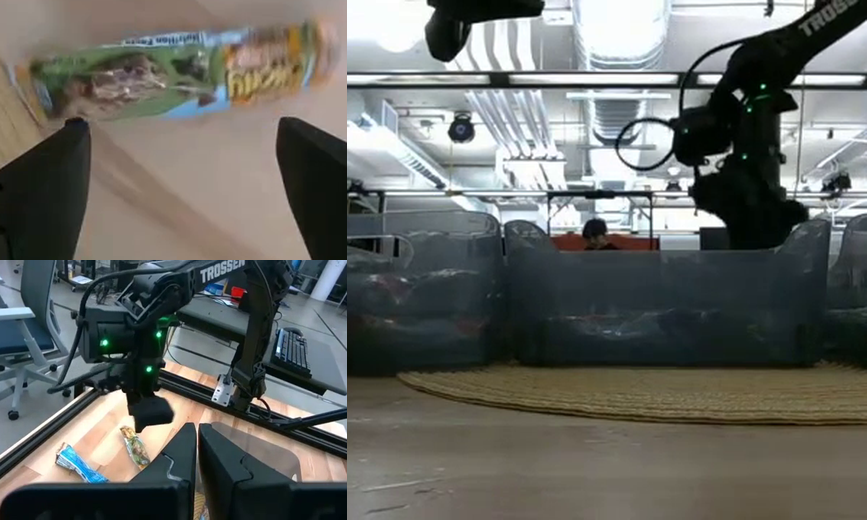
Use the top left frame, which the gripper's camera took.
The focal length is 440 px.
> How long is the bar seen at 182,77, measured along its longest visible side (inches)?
That's around 4.9 in.
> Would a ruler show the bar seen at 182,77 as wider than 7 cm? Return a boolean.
False
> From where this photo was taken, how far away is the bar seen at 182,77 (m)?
Somewhere near 0.165 m.
